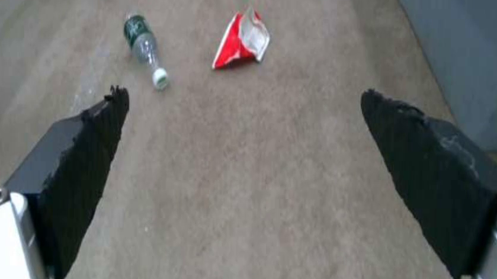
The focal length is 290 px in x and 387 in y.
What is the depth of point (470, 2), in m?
0.457
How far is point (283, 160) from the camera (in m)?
0.488
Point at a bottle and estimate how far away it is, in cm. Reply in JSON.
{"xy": [141, 39], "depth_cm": 62.4}
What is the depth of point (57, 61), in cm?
70.7
